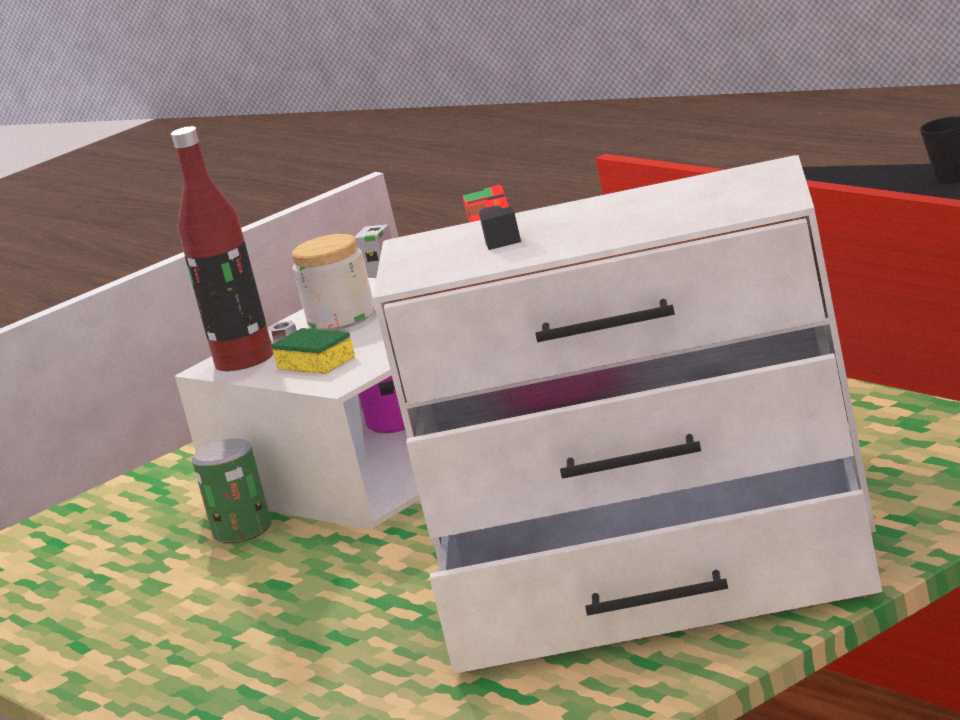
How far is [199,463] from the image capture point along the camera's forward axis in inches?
132.81

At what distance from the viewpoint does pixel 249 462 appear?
3382mm

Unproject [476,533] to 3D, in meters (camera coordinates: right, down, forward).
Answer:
(-0.004, 0.189, 3.071)

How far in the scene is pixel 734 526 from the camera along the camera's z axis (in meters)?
2.842

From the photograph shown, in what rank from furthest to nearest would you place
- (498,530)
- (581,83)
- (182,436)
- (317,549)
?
(581,83) > (182,436) > (317,549) > (498,530)

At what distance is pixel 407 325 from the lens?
115.92 inches

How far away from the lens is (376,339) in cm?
346.4

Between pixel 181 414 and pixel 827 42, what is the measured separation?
3.433 metres

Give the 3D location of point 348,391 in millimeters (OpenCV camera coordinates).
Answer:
(-155, 37, 3307)

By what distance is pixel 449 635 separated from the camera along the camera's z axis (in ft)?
9.484

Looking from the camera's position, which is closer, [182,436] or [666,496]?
[666,496]

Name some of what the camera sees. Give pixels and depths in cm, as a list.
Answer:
- can [231, 490]: 337.3 cm
- bottle [219, 265]: 342.6 cm

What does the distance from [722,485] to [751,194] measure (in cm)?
31.7

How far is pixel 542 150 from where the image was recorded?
23.585 feet

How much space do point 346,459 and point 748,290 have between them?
623mm

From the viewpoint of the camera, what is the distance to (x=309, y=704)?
9.624 feet

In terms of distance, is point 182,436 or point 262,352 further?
point 182,436

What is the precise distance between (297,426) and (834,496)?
785 mm
